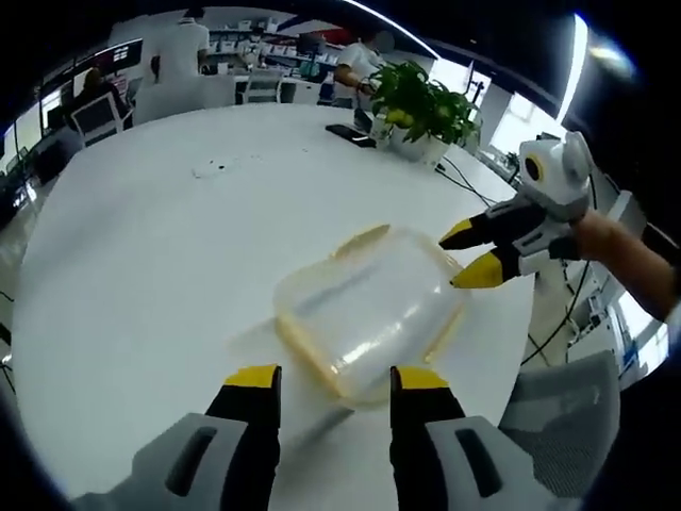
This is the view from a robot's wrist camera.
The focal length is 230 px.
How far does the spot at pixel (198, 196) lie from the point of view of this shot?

28.2 centimetres.

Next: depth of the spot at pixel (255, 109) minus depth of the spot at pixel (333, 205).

33.8 centimetres.

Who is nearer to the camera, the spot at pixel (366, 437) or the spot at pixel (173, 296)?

The spot at pixel (366, 437).

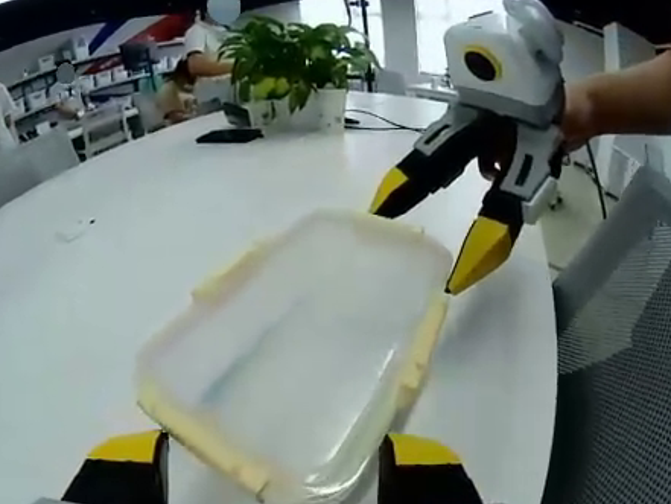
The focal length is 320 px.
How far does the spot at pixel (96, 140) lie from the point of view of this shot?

231.0 centimetres.

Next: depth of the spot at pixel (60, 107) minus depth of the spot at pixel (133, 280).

250.1 centimetres.

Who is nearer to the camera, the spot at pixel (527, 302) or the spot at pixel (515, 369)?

The spot at pixel (515, 369).

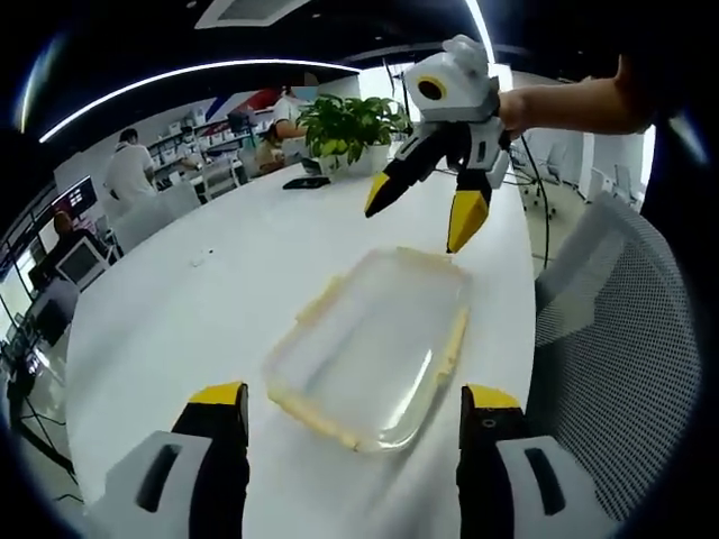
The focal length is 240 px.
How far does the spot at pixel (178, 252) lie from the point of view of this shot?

49.8 centimetres.

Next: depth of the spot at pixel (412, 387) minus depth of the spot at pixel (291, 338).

-5.9 centimetres.

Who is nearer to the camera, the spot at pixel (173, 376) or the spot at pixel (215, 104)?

The spot at pixel (173, 376).

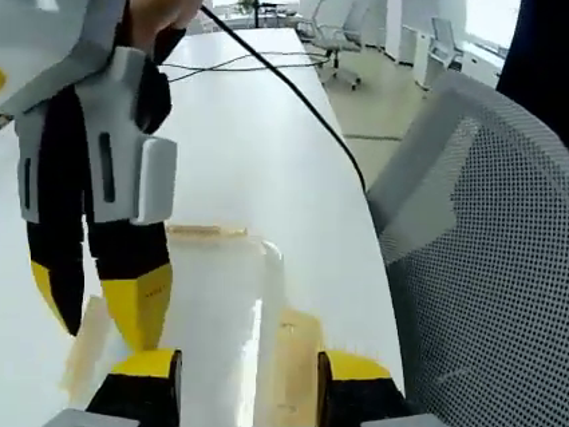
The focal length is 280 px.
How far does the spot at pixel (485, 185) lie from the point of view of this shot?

18.4 centimetres.

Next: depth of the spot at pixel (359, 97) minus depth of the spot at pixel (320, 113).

220.3 centimetres.

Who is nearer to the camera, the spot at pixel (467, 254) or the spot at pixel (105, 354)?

The spot at pixel (105, 354).

